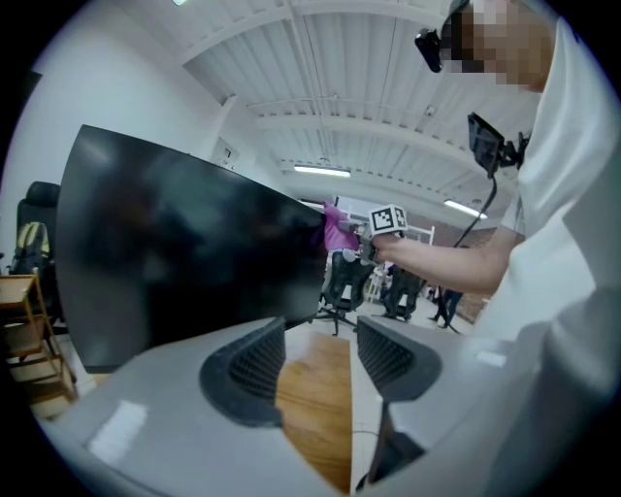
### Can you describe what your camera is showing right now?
A person in a white shirt holds a gripper device with a marker cube and a purple cloth by the edge of a large black screen, in a white room with office chairs in the background.

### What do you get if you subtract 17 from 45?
Subtracting 17 from 45 gives 28.

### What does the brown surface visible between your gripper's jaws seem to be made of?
It seems to be made of wood.

### Is the camera more than 0.25 meters away from the cloth at pixel (338, 231)? Format: JSON
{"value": true}

### what is distance of point (387, 163) to the camera
(in m) No need to be exact. Format: JSON
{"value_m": 2.4}

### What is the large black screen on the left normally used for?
It is normally used for displaying pictures, video or computer output.

